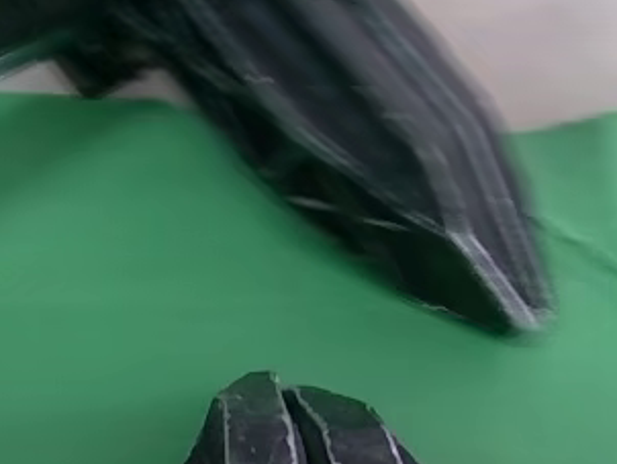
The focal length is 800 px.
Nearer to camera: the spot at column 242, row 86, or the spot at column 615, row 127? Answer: spot at column 242, row 86
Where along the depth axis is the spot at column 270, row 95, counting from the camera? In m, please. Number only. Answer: 0.112
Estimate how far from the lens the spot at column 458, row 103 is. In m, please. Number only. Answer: 0.116
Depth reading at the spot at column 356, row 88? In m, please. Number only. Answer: 0.113
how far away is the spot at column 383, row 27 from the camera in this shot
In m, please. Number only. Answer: 0.119
